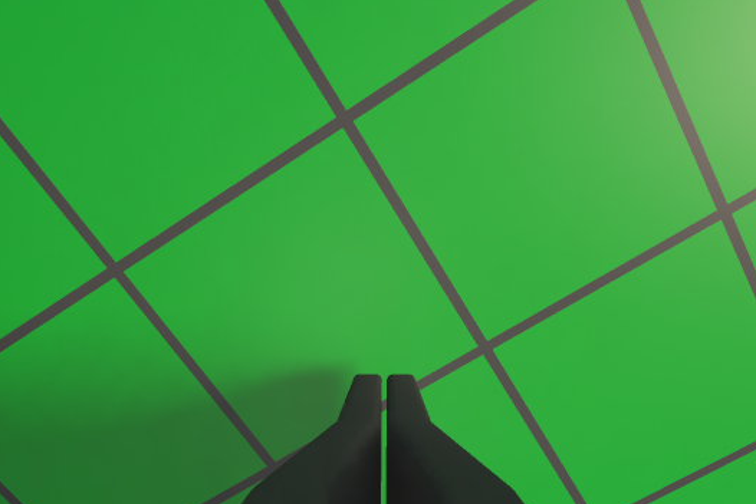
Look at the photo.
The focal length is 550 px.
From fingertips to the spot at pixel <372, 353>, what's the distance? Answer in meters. roughly 0.016 m
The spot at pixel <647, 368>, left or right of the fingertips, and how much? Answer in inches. From here, 2.3 in right.
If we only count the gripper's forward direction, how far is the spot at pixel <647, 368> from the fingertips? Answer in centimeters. That'd be 1.3 cm.
